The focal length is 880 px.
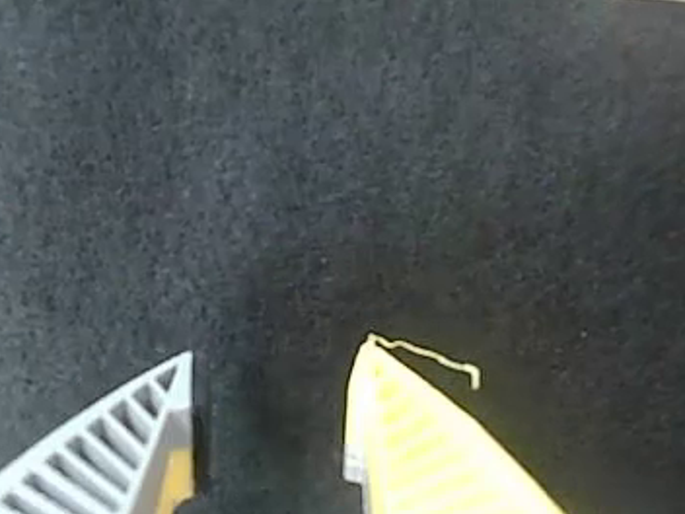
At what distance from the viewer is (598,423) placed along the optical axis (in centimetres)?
13.0

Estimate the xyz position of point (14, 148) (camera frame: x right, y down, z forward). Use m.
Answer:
(-0.049, -0.016, 0.127)

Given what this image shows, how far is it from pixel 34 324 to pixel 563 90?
83mm

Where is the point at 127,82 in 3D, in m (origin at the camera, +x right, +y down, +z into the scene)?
(-0.031, -0.025, 0.126)

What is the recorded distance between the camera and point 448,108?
125mm

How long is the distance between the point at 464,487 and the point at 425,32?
6.1cm

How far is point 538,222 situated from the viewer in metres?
0.126

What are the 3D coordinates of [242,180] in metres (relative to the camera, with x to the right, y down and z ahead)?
(-0.014, -0.011, 0.127)

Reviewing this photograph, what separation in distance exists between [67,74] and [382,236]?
0.169ft

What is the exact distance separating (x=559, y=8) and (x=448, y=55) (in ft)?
0.051

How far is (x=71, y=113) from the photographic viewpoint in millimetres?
126

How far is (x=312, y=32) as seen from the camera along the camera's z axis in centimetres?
12.4

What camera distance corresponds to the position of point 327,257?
0.420 ft

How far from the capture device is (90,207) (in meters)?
0.128

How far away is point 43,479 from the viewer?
3.78 inches

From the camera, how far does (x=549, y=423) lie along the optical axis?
0.130 m

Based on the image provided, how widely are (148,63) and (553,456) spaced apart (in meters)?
0.081
